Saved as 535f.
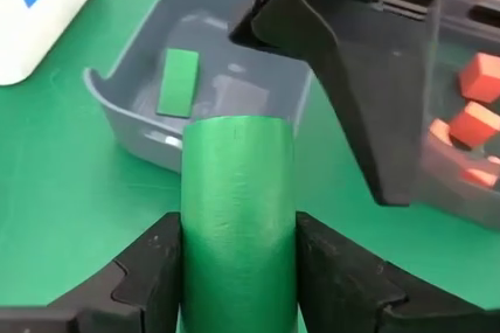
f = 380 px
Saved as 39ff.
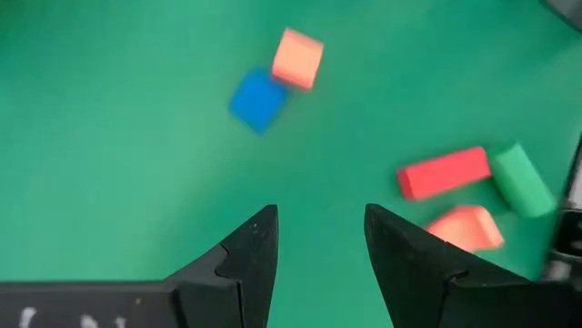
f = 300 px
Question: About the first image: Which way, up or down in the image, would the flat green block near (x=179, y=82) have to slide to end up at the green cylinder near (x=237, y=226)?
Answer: down

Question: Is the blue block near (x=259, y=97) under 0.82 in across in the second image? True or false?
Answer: false

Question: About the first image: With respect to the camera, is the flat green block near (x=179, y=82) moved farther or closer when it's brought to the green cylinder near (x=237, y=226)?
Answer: closer

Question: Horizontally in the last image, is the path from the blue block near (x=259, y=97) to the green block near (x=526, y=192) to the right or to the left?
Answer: right

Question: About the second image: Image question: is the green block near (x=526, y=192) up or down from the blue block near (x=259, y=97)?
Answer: down

